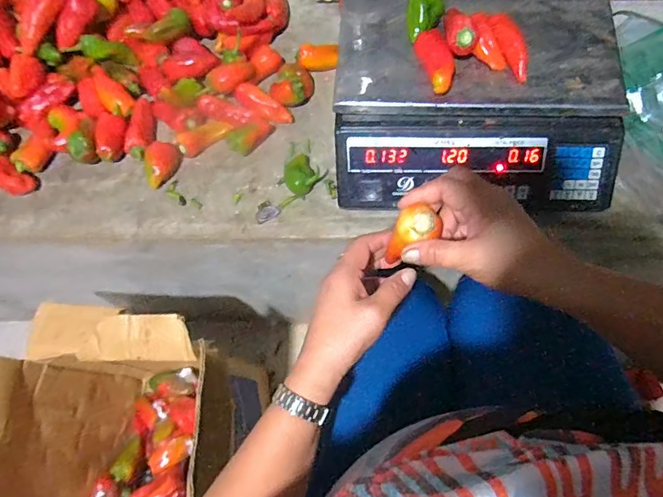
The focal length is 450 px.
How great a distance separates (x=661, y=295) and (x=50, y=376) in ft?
2.715

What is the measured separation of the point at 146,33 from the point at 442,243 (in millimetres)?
583

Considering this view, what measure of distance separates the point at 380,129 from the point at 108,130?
37.1 centimetres

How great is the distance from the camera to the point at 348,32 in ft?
1.833

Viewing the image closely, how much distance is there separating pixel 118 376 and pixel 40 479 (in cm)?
20.4

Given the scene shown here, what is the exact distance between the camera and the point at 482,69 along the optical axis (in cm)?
51.3

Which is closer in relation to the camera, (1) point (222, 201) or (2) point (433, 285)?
(2) point (433, 285)

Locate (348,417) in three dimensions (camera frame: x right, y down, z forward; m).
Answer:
(0.019, 0.156, 0.417)

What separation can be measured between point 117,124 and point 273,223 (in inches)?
10.13

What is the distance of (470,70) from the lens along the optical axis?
51.7 cm

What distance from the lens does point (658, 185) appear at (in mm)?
558

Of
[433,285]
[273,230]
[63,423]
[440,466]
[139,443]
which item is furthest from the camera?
[139,443]

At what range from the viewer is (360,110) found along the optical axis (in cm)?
52.8

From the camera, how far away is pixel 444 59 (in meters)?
0.490

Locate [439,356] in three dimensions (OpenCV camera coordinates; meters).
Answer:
(0.103, 0.101, 0.412)

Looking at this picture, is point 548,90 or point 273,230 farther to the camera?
point 273,230

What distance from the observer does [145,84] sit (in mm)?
696

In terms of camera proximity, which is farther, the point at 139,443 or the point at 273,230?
the point at 139,443

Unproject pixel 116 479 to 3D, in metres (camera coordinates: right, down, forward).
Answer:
(-0.353, 0.390, 0.811)

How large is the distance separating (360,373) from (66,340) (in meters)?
0.498

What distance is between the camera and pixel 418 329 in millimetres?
422

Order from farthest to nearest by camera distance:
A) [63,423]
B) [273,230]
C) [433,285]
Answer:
[63,423], [273,230], [433,285]

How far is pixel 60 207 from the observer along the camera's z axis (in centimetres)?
66.3
